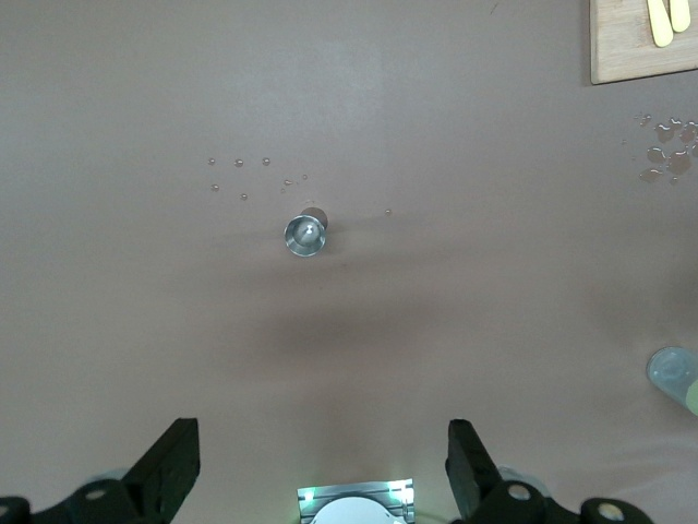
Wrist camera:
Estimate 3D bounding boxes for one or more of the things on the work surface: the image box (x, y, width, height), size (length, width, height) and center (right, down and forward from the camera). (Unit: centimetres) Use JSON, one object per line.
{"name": "small metal cup", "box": [285, 207, 43, 51], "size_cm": [4.8, 4.5, 10.8], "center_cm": [-5.2, -4.3, 54.8]}

